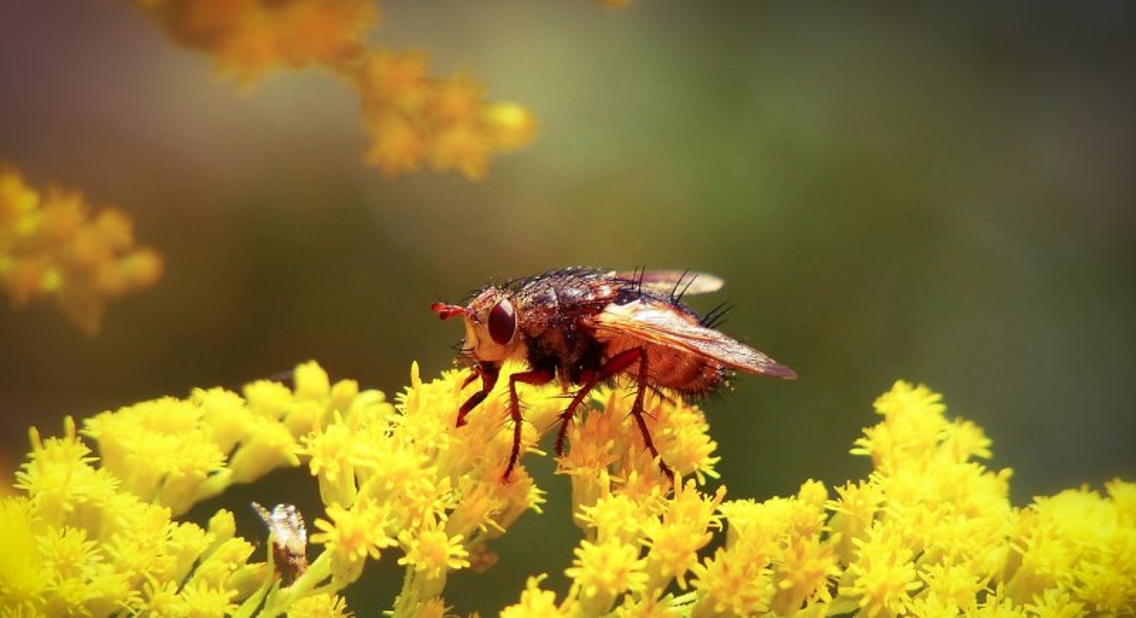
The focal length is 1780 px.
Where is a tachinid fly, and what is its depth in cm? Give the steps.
Pixel: (598, 338)
Opposite edges: (430, 307), (791, 370)
Span in the image = √((791 − 430)² + (370 − 307)²) = 366 px
Actual span ≈ 1.3 cm
Depth = focal length × actual span ÷ span in the image = 1780 × 1.3 ÷ 366 = 6.3 cm
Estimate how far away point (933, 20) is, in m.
0.079
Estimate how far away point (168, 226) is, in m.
0.061
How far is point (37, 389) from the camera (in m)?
0.057
